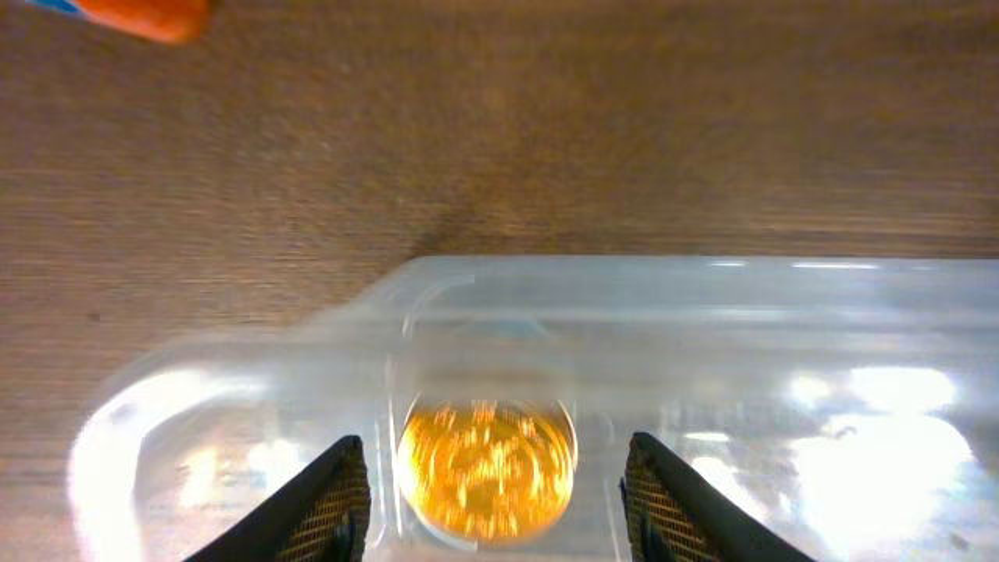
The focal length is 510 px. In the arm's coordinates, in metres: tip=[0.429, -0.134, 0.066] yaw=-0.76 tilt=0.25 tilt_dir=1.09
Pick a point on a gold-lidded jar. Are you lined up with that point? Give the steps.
Gold-lidded jar: pixel (487, 450)
Where the gripper would land: (500, 429)
Error right in the image ≈ -0.003 m
Error up in the image ≈ -0.006 m
Image right, in the arm's axes = (cos(yaw), sin(yaw)) = (cos(-0.76), sin(-0.76)) = (0.725, -0.689)
Image up, in the arm's axes = (-sin(yaw), cos(yaw)) = (0.689, 0.725)
Move = error right × image right + error up × image up = -0.003 × (0.725, -0.689) + (-0.006) × (0.689, 0.725) = (-0.006, -0.002) m
Target = tip + move = (0.429, -0.134) + (-0.006, -0.002) = (0.423, -0.136) m
Distance to move = √((-0.006)² + (-0.002)²) = 0.006 m
Lined up (within 0.02 m)? 0.006 < 0.02, so yes
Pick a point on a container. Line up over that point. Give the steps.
Container: pixel (803, 367)
Where the gripper would land: (500, 429)
Error right in the image ≈ 0.092 m
Error up in the image ≈ -0.007 m, after correcting for the viewing angle (in raw pixels, the point is above the landing spot)
Image right, in the arm's axes = (cos(yaw), sin(yaw)) = (cos(-0.76), sin(-0.76)) = (0.725, -0.689)
Image up, in the arm's axes = (-sin(yaw), cos(yaw)) = (0.689, 0.725)
Move = error right × image right + error up × image up = 0.092 × (0.725, -0.689) + (-0.007) × (0.689, 0.725) = (0.062, -0.068) m
Target = tip + move = (0.429, -0.134) + (0.062, -0.068) = (0.491, -0.202) m
Distance to move = √(0.062² + (-0.068)²) = 0.092 m
Lined up before the move (within 0.02 m)? 0.092 ≥ 0.02, so no
